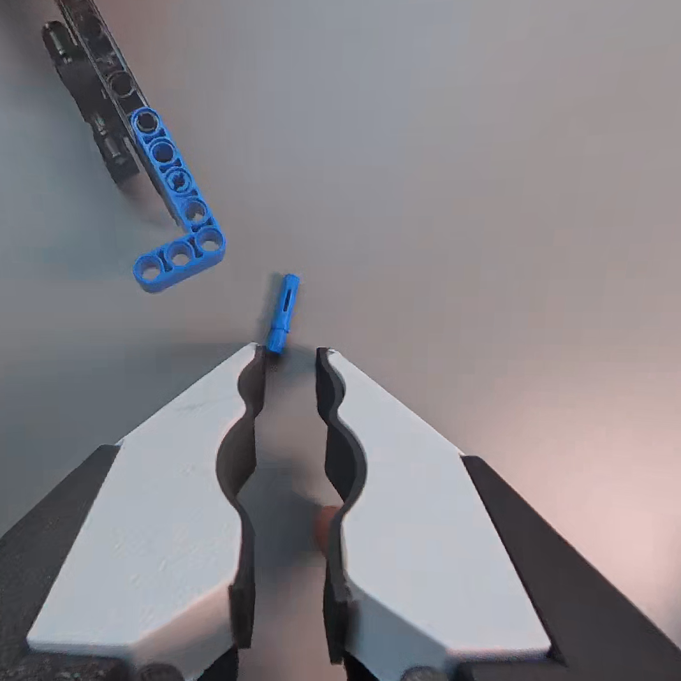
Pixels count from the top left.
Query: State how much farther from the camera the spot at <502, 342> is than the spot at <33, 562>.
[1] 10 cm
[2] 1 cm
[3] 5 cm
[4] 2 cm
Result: 1
